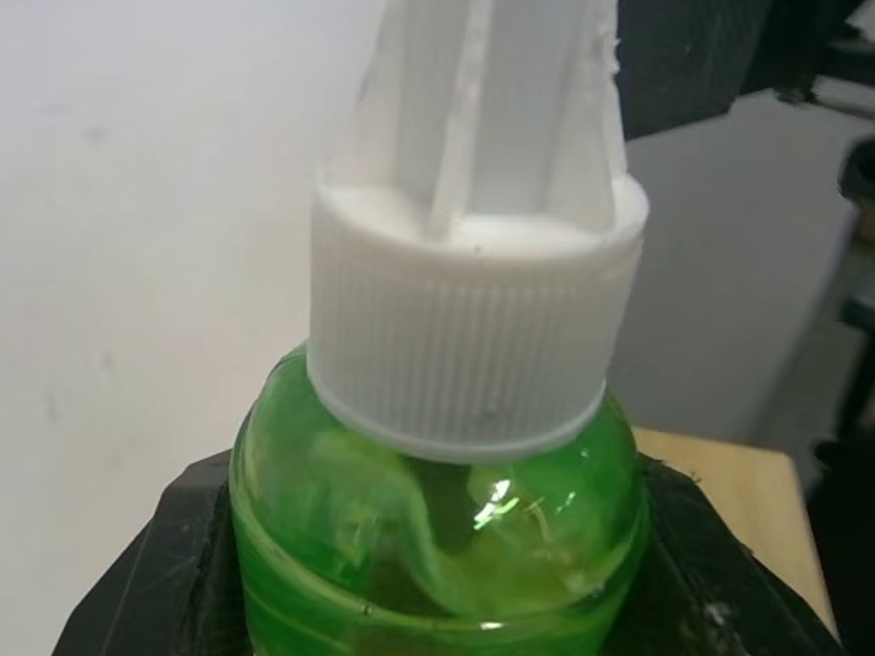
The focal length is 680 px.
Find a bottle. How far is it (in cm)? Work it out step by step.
Pixel: (429, 551)
Edge pixels: (268, 380), (603, 378)
Apparent size = √((603 − 268)² + (380 − 378)²) = 335 px
True size ≈ 3.2 cm
Distance = focal length × true size / apparent size = 680 × 3.2 / 335 = 6.5 cm
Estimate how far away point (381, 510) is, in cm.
6.1
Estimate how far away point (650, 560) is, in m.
0.068
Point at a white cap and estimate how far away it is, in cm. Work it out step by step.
Pixel: (479, 216)
Edge pixels: (313, 218), (640, 231)
Apparent size = √((640 − 313)² + (231 − 218)²) = 327 px
True size ≈ 2.8 cm
Distance = focal length × true size / apparent size = 680 × 2.8 / 327 = 5.8 cm
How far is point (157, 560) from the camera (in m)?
0.065
